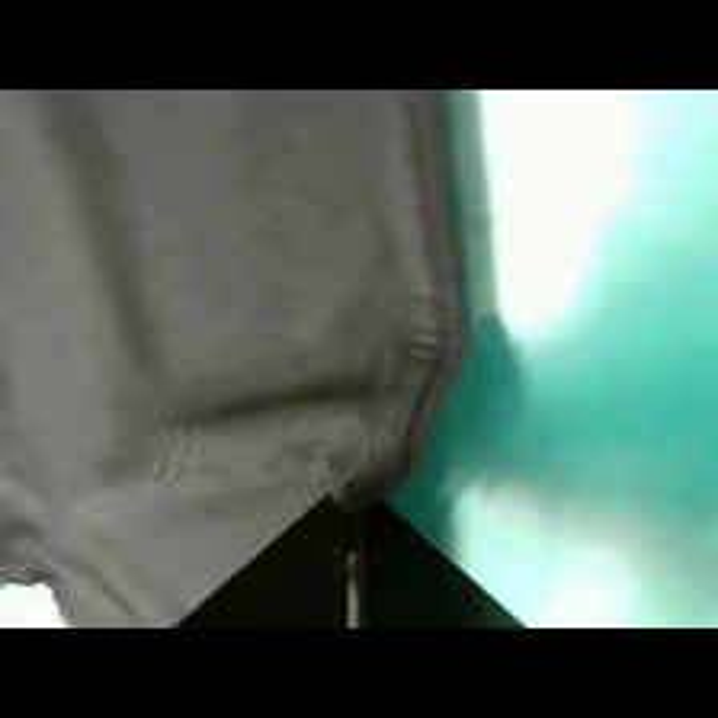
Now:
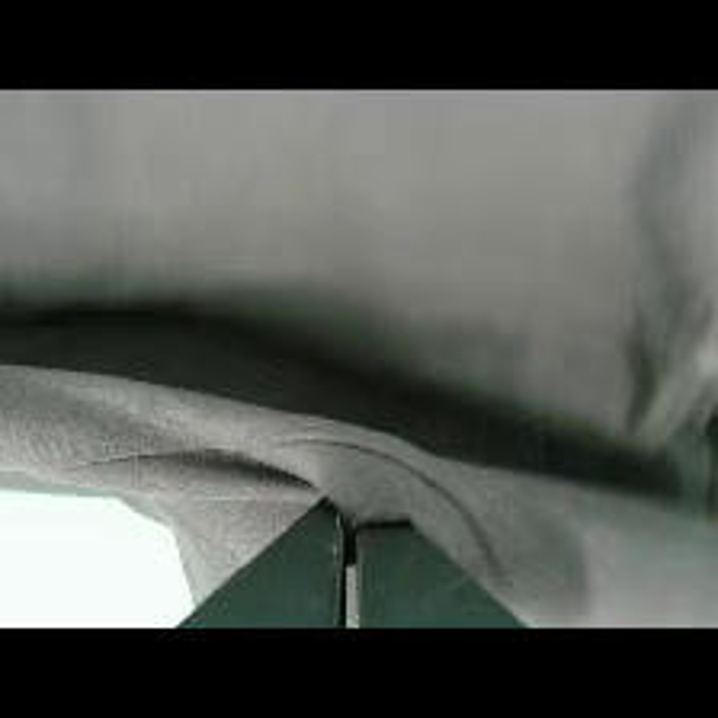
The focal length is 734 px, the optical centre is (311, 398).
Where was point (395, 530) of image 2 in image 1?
on the gripper
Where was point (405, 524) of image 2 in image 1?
on the gripper
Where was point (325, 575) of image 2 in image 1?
on the gripper
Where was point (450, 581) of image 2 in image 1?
on the gripper
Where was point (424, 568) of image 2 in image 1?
on the gripper
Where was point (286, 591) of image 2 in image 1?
on the gripper
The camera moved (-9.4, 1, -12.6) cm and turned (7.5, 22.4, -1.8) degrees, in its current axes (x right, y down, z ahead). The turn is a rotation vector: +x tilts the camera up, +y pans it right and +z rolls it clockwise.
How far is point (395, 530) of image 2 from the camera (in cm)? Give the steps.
In image 1: it moves with the camera, so can't triangulate
Depth by eye ≈ 14.1 cm
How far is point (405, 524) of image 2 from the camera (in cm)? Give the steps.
In image 1: it moves with the camera, so can't triangulate
Depth by eye ≈ 14.4 cm
